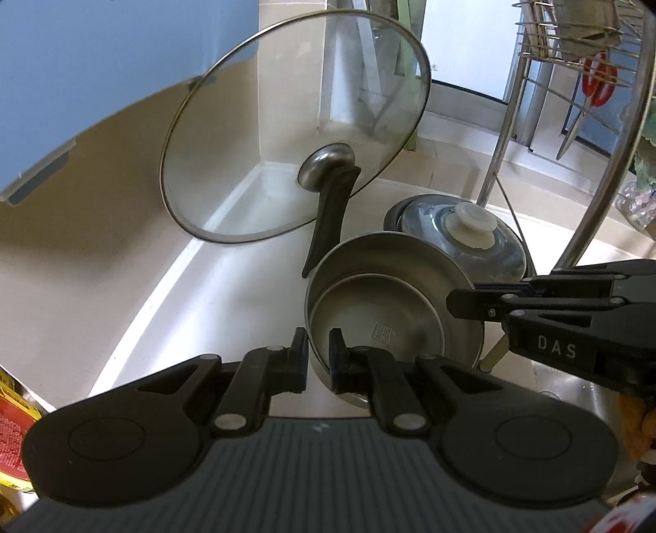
- camera depth of the surface at column 449, row 140: 483 millimetres
- depth to the surface at column 423, row 370: 85 millimetres
- the surface at column 148, row 88 z distance from camera: 127 millimetres
- the surface at column 215, row 289 or the surface at column 517, row 337 farther away: the surface at column 215, row 289
- the surface at column 505, row 298 range from camera: 143 millimetres
- depth at the surface at column 561, row 415: 49 millimetres
